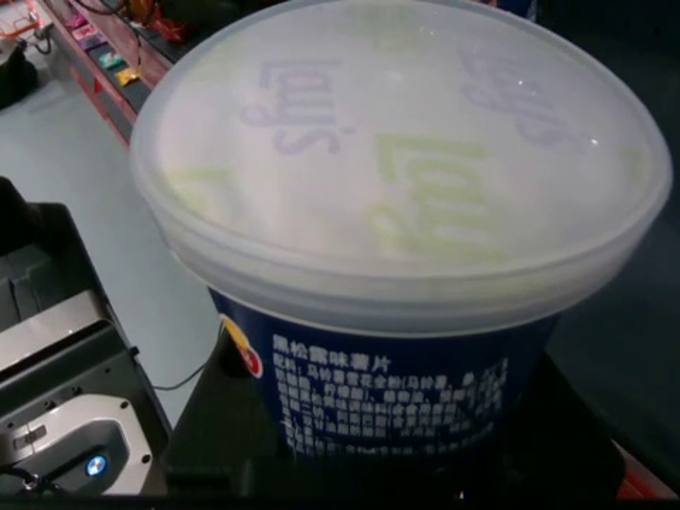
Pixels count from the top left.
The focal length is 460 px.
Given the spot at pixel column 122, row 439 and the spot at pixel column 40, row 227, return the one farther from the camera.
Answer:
the spot at pixel column 40, row 227
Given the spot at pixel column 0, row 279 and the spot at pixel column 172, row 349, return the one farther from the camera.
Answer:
the spot at pixel column 172, row 349
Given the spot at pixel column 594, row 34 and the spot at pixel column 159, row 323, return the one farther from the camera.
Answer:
the spot at pixel column 159, row 323
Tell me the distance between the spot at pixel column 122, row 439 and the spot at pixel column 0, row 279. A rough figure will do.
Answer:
~24 centimetres
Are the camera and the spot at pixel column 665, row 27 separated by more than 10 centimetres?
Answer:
yes
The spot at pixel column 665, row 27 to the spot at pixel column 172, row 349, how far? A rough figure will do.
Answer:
~120 centimetres
